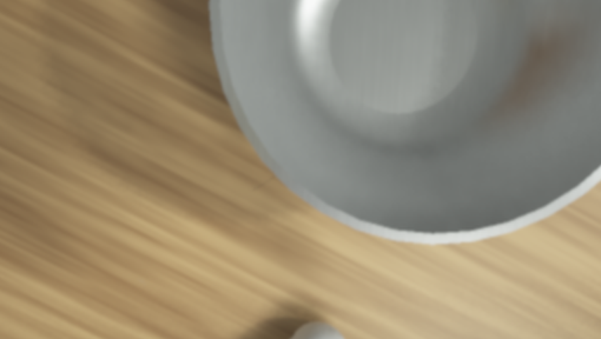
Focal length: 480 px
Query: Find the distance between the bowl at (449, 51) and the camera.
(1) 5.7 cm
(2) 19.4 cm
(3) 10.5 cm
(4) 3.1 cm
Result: 2
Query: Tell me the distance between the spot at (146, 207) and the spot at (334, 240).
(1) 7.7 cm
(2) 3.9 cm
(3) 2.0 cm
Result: 1
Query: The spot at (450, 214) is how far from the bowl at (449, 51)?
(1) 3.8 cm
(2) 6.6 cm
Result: 2
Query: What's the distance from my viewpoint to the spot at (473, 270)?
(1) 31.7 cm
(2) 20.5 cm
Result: 2
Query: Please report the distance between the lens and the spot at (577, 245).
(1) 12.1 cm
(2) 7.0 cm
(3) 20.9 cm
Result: 3
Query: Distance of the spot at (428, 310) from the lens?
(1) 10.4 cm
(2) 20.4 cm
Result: 2
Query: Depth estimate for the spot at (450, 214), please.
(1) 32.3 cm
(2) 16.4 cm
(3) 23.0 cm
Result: 2
